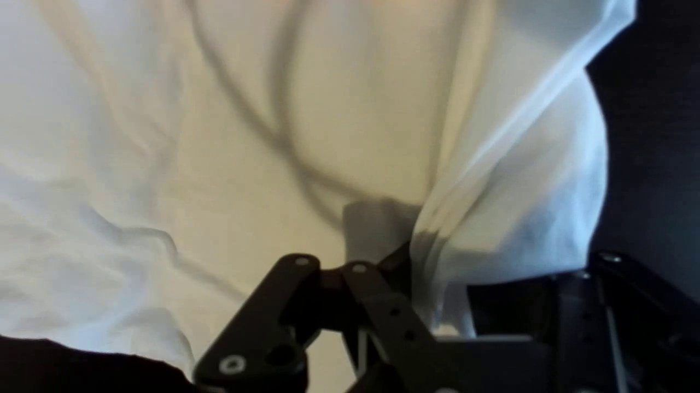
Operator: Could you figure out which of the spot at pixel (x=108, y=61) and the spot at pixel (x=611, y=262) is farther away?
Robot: That's the spot at pixel (x=108, y=61).
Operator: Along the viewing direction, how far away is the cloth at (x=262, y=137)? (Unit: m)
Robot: 0.174 metres from the camera.
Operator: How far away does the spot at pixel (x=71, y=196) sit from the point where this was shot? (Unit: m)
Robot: 0.193 metres from the camera.
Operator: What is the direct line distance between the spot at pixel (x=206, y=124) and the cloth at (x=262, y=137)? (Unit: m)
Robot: 0.025 metres
